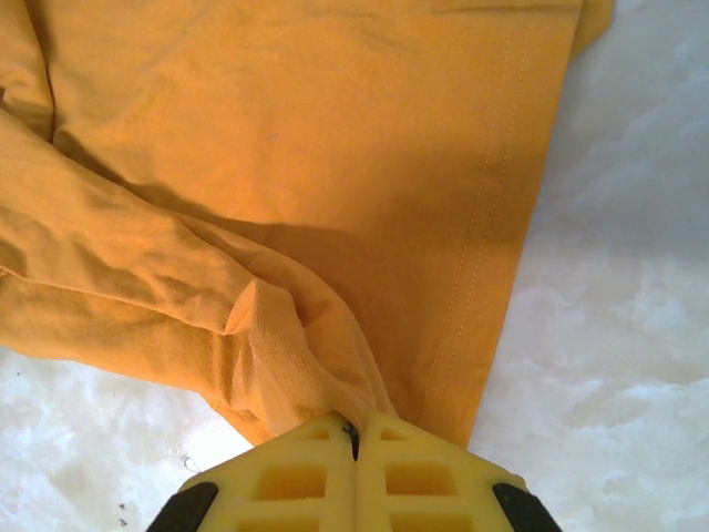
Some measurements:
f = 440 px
In camera coordinates, the spot at (603, 137) has a depth of 16.2 cm.
In camera coordinates, the spot at (581, 497) has a depth of 16.7 cm.
In camera coordinates, the spot at (21, 442) has a depth of 24.4 cm.
In camera coordinates, the spot at (625, 314) has a depth of 16.2 cm.
In camera coordinates, the spot at (53, 512) has a depth of 23.9 cm.
In camera coordinates, the spot at (348, 328) has a depth of 15.8 cm.
